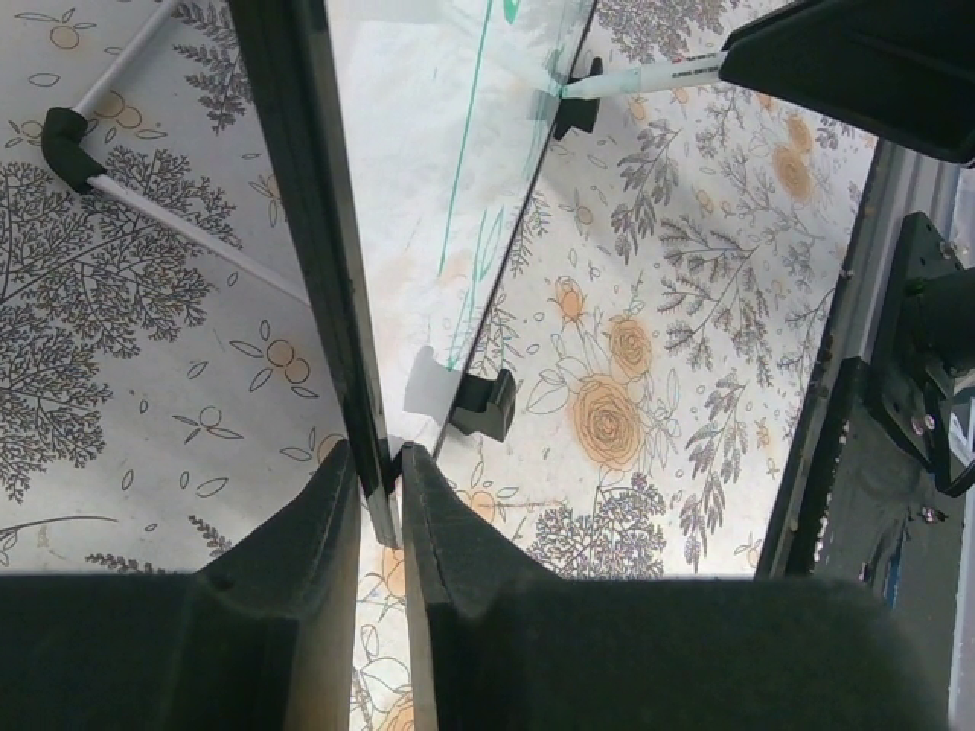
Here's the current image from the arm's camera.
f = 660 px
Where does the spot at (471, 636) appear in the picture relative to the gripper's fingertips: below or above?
Below.
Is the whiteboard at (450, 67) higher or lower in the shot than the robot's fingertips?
Higher.
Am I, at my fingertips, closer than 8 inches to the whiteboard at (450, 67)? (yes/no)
Yes.
